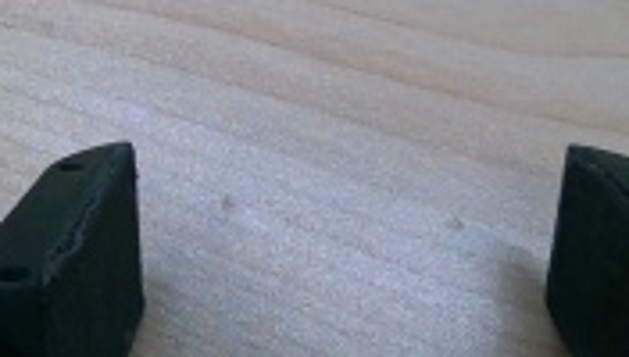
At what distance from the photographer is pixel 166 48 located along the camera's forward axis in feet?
0.417

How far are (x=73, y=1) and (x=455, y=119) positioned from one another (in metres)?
0.067

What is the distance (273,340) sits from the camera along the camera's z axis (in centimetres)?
10.4

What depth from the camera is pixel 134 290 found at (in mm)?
102

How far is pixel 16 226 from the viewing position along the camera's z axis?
0.072m

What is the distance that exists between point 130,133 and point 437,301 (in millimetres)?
52

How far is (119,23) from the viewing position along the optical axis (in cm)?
12.9

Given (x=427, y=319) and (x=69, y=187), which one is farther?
(x=427, y=319)

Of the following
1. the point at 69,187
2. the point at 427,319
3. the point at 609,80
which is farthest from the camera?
the point at 609,80

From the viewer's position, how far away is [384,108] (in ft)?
0.403

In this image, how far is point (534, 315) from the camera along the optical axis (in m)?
0.107

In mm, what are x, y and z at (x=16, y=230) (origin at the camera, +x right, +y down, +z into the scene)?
(-28, 5, 72)

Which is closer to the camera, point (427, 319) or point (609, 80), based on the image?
point (427, 319)

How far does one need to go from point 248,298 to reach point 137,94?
39mm

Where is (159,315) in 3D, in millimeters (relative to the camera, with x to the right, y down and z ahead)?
(-21, 19, 105)

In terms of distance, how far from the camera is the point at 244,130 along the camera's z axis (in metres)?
0.120

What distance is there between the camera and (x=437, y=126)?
0.399ft

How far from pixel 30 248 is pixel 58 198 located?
0.40 inches

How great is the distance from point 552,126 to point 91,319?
0.079 metres

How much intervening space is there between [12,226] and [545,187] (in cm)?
7.7

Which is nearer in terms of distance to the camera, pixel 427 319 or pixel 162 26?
pixel 427 319

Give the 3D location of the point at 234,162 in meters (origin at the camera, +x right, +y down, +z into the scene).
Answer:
(-0.012, -0.002, 0.117)

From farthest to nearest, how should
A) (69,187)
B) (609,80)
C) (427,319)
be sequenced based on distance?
(609,80)
(427,319)
(69,187)
